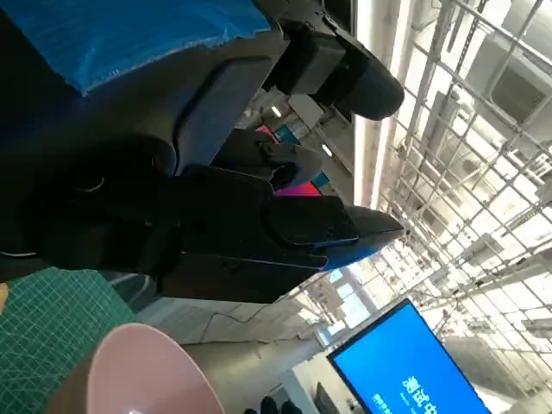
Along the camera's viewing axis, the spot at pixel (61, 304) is 0.371 m out.
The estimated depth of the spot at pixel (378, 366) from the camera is 1.120 m.
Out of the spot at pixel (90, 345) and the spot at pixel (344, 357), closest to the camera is the spot at pixel (90, 345).
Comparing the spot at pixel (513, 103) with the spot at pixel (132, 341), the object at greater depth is the spot at pixel (513, 103).
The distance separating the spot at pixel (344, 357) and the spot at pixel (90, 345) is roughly 0.936 m.
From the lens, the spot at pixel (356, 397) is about 1.106 m away.
